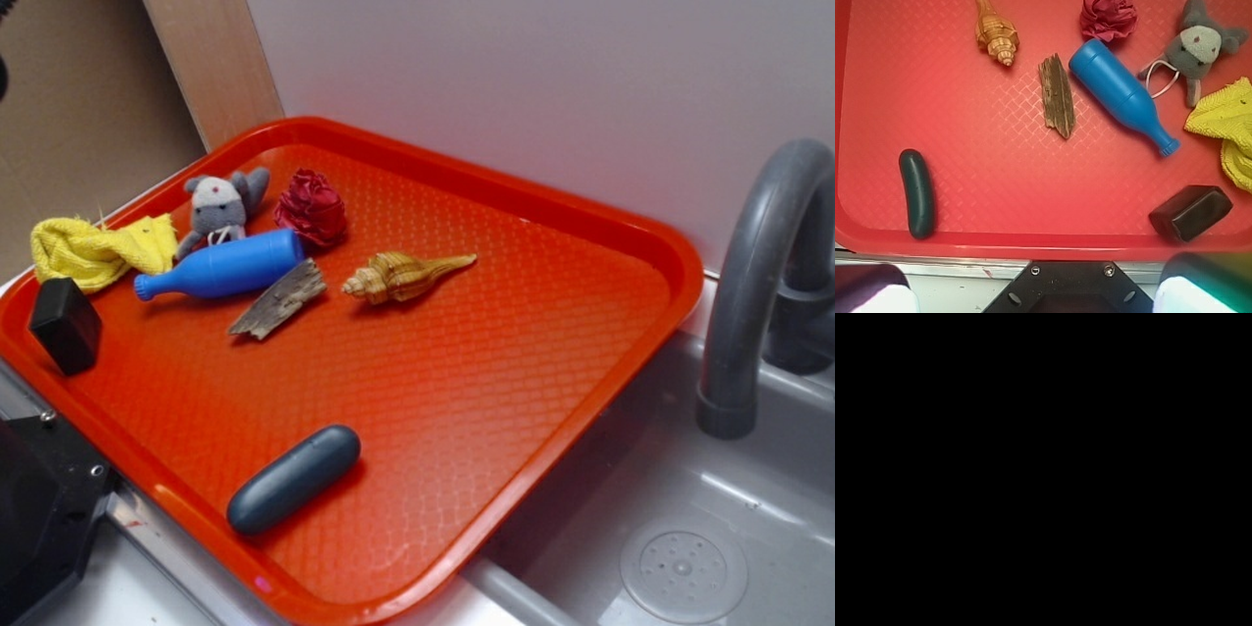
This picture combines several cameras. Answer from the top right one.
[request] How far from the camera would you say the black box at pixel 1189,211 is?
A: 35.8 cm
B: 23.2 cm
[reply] B
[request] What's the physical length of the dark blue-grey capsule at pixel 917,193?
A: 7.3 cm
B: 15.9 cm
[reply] A
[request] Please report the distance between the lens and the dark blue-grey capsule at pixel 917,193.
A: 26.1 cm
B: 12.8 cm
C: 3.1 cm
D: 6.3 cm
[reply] A
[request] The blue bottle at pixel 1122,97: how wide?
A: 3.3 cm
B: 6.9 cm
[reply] A
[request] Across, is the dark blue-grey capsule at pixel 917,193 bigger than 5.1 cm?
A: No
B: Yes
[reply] A
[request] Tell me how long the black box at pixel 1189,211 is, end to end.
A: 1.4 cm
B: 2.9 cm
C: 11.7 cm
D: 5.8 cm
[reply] D
